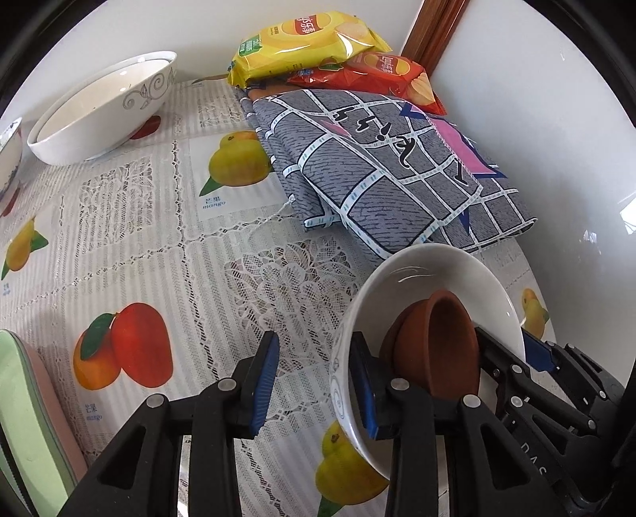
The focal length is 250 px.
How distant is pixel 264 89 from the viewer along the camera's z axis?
0.22 m

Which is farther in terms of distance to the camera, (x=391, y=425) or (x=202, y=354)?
(x=202, y=354)

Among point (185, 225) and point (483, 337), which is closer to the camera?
point (483, 337)

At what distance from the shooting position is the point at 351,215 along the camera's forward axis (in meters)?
0.13

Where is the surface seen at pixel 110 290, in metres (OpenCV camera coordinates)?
(-0.136, 0.010, 0.121)

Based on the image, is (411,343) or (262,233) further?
(262,233)

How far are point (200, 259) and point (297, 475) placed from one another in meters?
0.14

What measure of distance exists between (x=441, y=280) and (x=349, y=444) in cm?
11.2

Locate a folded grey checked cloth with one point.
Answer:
(381, 167)

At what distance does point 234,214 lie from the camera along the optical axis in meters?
0.16

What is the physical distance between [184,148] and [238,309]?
15.7 centimetres

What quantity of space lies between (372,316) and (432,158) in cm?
17.8

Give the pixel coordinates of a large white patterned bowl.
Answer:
(99, 106)

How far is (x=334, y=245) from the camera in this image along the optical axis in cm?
16.5

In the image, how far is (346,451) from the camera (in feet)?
0.39

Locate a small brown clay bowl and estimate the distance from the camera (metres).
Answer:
[441,342], 0.121 metres

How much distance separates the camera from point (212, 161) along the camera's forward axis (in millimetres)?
174

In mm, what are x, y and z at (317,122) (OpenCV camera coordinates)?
(2, -107, 146)

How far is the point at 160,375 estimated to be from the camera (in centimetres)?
11.3

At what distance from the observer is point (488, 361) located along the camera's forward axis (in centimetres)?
11.0
